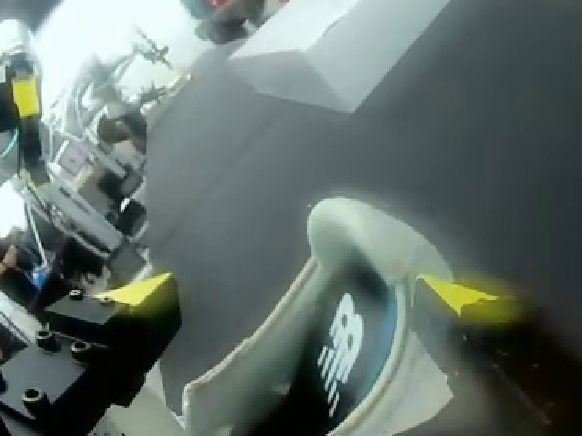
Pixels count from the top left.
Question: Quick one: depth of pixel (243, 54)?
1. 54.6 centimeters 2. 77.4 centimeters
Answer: 1

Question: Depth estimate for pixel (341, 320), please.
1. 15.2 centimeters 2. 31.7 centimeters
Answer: 1

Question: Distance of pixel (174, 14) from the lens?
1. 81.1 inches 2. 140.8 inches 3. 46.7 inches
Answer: 2

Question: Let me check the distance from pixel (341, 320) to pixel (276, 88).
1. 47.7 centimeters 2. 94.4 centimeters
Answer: 1

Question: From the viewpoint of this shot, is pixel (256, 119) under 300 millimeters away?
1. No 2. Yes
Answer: 1

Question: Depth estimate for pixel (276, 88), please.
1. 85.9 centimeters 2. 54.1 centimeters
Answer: 2

